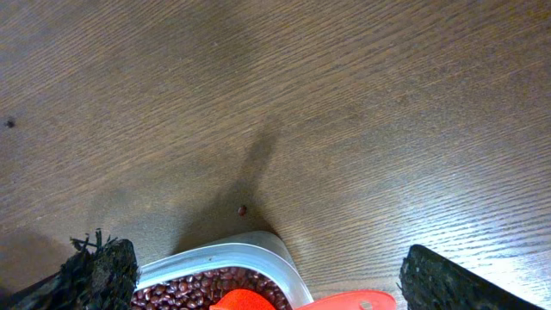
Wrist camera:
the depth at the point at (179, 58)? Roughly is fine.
Approx. 222 mm

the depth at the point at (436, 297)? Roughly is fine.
Approx. 77 mm

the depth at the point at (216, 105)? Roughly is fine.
Approx. 224 mm

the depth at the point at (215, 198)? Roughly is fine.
Approx. 238 mm

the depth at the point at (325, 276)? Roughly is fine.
Approx. 236 mm

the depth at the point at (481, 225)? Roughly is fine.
Approx. 208 mm

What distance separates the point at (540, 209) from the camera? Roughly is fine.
Approx. 200 mm

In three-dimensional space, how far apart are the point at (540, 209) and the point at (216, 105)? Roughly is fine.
Approx. 252 mm

